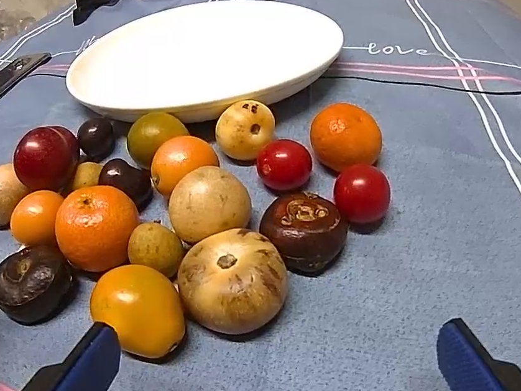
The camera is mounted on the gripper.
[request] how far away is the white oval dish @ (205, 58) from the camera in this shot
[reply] 34.9 centimeters
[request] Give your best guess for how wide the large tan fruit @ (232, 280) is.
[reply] 4.4 centimeters
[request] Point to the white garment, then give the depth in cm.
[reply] Not found
